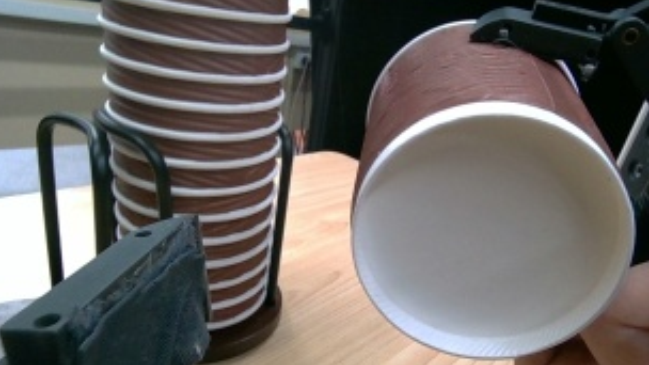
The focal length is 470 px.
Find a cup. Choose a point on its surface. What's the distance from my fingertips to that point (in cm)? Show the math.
Where the fingertips would meet: at (429, 232), depth ≈ 11.2 cm
Cup: at (494, 216), depth ≈ 11.1 cm
Forward = object depth - fingertip depth = 11.1 - 11.2 = -0.1 cm
Right of the fingertips ≈ 1.5 cm
Down from the fingertips ≈ -0.4 cm
Straight-line distance = √(forward² + right² + down²) = √((-0.1)² + 1.5² + (-0.4)²) = 1.6 cm
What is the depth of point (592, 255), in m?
0.112
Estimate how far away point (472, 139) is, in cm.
10.2
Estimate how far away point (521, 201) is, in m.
0.109
